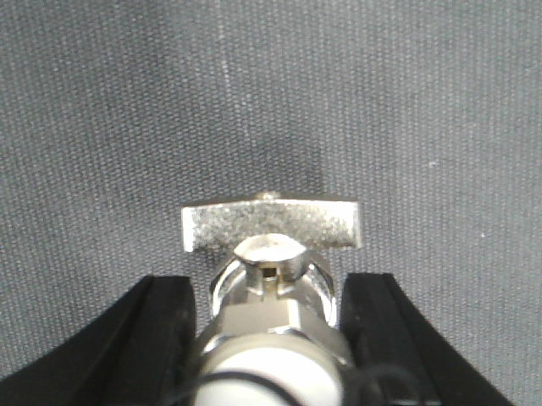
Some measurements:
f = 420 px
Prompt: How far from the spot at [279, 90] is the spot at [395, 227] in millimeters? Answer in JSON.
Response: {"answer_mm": 68}

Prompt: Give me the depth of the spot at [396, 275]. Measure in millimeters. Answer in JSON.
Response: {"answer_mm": 165}

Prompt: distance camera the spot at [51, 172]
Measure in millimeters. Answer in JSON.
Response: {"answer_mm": 158}

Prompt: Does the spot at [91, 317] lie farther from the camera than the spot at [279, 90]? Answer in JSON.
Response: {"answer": true}

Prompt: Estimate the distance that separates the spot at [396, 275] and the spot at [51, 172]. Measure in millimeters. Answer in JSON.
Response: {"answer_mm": 138}

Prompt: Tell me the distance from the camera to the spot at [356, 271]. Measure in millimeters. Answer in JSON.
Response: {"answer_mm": 159}

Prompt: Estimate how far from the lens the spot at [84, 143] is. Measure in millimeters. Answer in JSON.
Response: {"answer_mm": 155}

